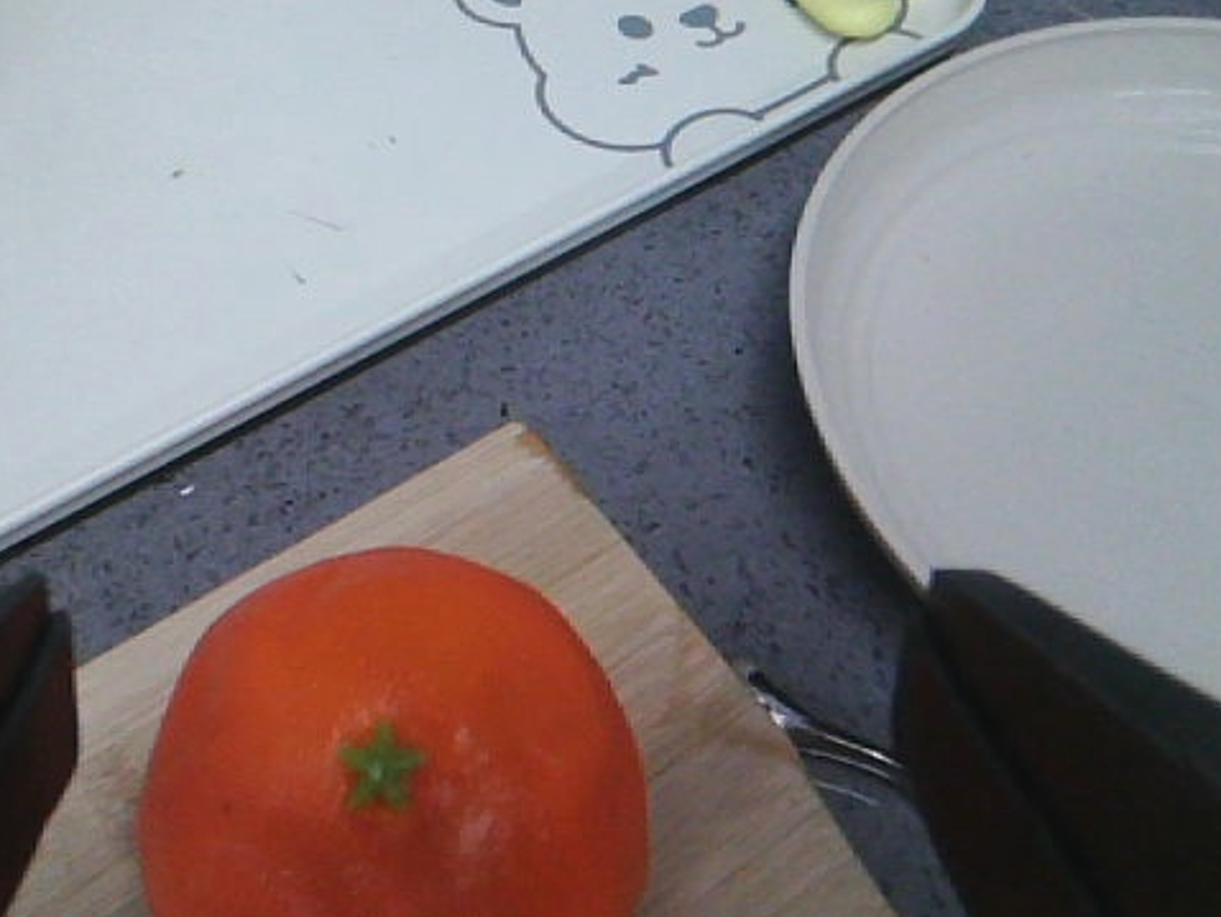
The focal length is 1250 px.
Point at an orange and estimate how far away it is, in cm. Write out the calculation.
Location: (397, 828)
Opposite edges: (144, 791), (644, 791)
Apparent size = 644 − 144 = 500 px
True size ≈ 6.7 cm
Distance from the camera = focal length × true size ÷ apparent size = 1250 × 6.7 ÷ 500 = 16.8 cm
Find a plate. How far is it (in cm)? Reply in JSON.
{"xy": [1046, 256], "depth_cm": 28.7}
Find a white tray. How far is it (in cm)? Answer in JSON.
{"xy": [215, 95], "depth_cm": 32.9}
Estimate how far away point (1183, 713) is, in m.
0.077
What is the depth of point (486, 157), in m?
0.313
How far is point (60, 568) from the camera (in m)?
0.249
